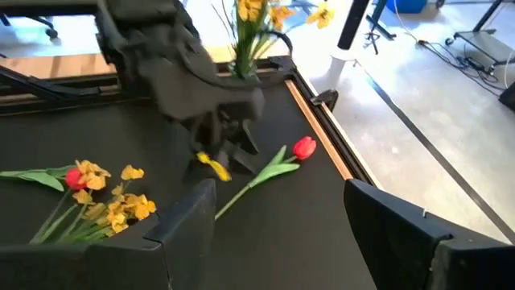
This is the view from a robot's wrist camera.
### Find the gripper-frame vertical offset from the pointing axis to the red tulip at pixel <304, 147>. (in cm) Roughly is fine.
12 cm down.

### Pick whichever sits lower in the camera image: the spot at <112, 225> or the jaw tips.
The spot at <112, 225>.

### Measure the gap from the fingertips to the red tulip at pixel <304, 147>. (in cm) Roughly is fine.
About 39 cm.

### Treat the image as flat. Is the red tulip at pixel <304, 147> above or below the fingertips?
Above.

